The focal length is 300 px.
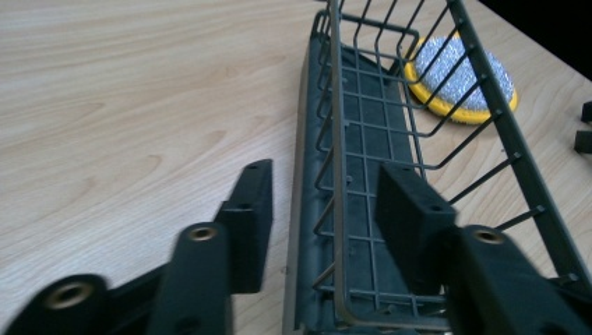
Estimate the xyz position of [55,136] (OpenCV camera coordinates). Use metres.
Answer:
(-0.166, -0.022, 0.207)

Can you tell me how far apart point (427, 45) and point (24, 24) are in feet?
1.195

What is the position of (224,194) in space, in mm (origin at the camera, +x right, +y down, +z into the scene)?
(-50, 19, 210)

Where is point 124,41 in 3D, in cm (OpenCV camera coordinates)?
(-15.3, -11.3, 26.8)

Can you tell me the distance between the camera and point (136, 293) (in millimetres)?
61

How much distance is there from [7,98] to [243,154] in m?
0.170

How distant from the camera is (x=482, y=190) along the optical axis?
0.843 ft

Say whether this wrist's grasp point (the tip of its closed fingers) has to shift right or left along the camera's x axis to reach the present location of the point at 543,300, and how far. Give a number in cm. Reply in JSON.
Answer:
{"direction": "right", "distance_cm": 3.2}

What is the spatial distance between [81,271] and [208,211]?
7.6 cm

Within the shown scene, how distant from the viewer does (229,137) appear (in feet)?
0.774

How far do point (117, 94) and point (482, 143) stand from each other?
0.324m

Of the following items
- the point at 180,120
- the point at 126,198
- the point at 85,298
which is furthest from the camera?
the point at 180,120

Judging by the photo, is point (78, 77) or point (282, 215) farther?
point (78, 77)

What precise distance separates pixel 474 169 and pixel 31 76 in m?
0.368

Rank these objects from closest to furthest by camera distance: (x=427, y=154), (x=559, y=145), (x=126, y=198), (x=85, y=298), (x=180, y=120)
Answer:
1. (x=85, y=298)
2. (x=126, y=198)
3. (x=180, y=120)
4. (x=427, y=154)
5. (x=559, y=145)

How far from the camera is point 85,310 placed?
0.172 ft

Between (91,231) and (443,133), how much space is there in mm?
289

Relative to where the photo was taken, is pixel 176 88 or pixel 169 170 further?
pixel 176 88

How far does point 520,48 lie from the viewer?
40.7 centimetres

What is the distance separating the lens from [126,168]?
0.672 ft

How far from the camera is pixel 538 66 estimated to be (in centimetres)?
39.1

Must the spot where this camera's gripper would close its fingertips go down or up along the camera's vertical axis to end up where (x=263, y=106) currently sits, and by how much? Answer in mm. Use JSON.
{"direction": "up", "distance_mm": 60}

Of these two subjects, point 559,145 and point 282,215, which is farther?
point 559,145

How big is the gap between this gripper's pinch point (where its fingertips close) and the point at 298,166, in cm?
10.3

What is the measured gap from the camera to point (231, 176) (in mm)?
218

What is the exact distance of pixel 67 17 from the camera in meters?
0.268

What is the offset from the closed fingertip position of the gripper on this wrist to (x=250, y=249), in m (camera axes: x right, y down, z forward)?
(-0.021, 0.014, -0.035)
